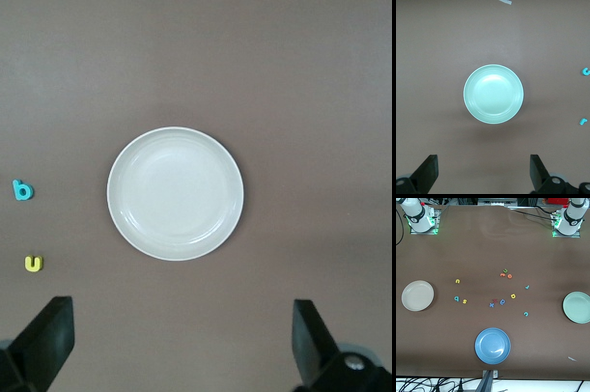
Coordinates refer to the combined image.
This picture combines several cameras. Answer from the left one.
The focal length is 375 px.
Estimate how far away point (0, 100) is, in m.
0.56
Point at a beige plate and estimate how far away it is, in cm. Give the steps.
Location: (177, 193)
Edges: (106, 193), (243, 193)
Span in pixels = 243 − 106 = 137 px
Physical span ≈ 20.1 cm
Distance from the camera = focal length × physical span ÷ span in pixels = 375 × 20.1 ÷ 137 = 55.0 cm
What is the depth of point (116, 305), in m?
0.60
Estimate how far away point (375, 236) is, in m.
0.57
